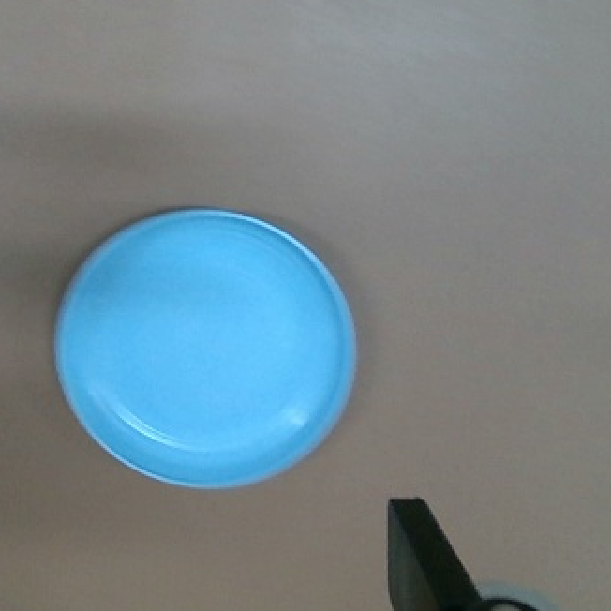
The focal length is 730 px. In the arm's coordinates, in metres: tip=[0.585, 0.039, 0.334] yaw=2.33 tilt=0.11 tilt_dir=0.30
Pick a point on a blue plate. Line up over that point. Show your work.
Blue plate: at (205, 347)
Spot straight below the gripper: (226, 231)
Gap right in the picture ≈ -0.016 m
Gap up in the picture ≈ -0.082 m
Picture right, in the arm's axes = (cos(yaw), sin(yaw)) = (cos(2.33), sin(2.33)) = (-0.688, 0.725)
Picture up, in the arm's axes = (-sin(yaw), cos(yaw)) = (-0.725, -0.688)
Move = gap right × picture right + gap up × picture up = -0.016 × (-0.688, 0.725) + (-0.082) × (-0.725, -0.688) = (0.070, 0.045) m
Goal = tip + move = (0.585, 0.039) + (0.070, 0.045) = (0.655, 0.084) m
Distance to move = √(0.070² + 0.045²) = 0.083 m
Lined up before moving (within 0.02 m)? 0.083 ≥ 0.02, so no
